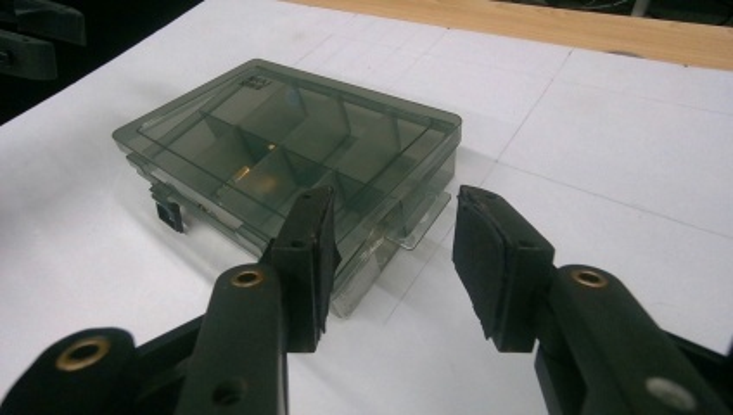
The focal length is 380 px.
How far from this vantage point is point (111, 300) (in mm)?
250

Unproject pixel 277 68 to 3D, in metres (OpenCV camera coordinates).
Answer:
(-0.072, -0.114, 0.307)

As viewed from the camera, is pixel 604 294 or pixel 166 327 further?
pixel 166 327

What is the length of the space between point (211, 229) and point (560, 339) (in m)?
0.25

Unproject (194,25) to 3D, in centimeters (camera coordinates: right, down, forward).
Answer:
(-23.4, -24.9, 51.1)

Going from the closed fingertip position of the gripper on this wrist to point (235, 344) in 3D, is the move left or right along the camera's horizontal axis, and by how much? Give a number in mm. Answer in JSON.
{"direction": "left", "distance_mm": 28}

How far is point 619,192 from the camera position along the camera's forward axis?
226 mm

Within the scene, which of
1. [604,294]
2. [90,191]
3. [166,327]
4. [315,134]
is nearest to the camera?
[604,294]

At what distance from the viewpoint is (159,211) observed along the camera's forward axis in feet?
0.90

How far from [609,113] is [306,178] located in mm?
220

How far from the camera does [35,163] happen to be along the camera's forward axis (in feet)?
1.21

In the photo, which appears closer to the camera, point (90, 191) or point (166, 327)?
point (166, 327)

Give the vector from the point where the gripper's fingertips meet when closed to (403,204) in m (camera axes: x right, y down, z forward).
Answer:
(0.012, -0.008, 0.090)

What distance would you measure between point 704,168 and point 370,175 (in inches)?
7.91

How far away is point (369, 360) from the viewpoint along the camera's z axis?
0.19m

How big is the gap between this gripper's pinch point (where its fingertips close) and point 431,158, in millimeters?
109

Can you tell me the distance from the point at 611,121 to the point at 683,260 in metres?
0.11

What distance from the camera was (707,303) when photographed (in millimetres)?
179

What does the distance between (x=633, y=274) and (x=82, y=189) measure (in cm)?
41.7

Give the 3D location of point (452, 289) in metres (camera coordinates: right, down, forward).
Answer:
(0.048, 0.046, 0.210)

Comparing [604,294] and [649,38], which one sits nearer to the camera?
[604,294]

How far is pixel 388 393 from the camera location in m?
0.18

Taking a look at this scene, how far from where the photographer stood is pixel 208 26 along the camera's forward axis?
500 millimetres

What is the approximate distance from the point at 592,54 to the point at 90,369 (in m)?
0.38

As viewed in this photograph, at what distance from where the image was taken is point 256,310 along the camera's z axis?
63 millimetres

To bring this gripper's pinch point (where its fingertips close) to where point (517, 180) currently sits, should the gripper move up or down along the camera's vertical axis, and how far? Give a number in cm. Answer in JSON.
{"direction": "up", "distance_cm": 2.4}

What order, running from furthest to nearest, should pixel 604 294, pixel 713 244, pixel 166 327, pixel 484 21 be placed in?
pixel 484 21, pixel 166 327, pixel 713 244, pixel 604 294
